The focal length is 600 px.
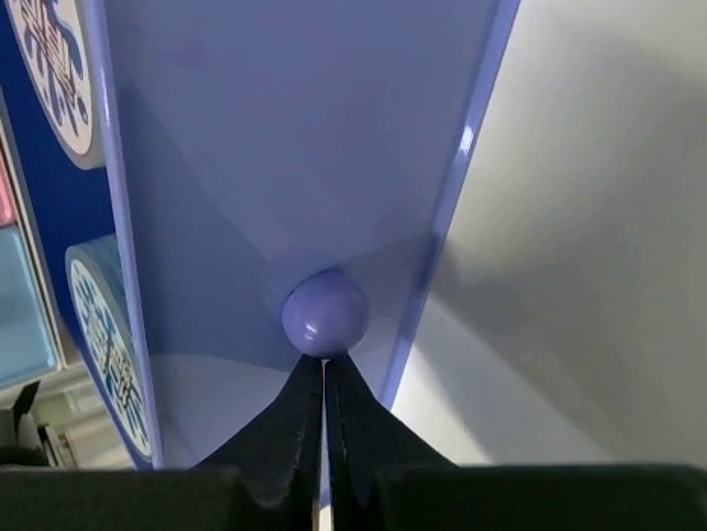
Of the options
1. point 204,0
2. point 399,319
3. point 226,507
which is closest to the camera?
point 226,507

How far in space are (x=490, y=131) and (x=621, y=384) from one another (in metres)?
0.056

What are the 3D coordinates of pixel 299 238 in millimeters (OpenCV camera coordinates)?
(-10, -5, 115)

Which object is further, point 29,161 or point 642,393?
point 29,161

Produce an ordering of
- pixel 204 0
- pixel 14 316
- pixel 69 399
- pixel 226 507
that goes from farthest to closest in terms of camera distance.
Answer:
1. pixel 69 399
2. pixel 14 316
3. pixel 204 0
4. pixel 226 507

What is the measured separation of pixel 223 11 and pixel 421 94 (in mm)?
42

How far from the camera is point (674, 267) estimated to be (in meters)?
0.099

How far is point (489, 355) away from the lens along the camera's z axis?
143 mm

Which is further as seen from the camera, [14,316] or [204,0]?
[14,316]

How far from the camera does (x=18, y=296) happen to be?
21.3 centimetres

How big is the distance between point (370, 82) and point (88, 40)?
0.150ft

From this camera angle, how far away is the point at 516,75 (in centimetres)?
11.4

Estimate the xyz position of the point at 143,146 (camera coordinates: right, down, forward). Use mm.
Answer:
(-30, -17, 85)

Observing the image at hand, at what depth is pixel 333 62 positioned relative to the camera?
95 mm

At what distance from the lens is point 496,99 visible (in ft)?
0.391

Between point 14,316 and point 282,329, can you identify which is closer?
point 282,329

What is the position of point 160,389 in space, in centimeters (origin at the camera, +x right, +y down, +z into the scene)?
(-3.9, 2.5, 11.8)

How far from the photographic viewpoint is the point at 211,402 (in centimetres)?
12.9

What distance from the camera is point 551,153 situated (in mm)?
112

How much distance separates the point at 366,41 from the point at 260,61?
0.019 m

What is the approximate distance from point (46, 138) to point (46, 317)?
0.253 ft

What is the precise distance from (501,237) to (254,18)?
0.231 feet

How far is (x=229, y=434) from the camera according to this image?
14.0 centimetres
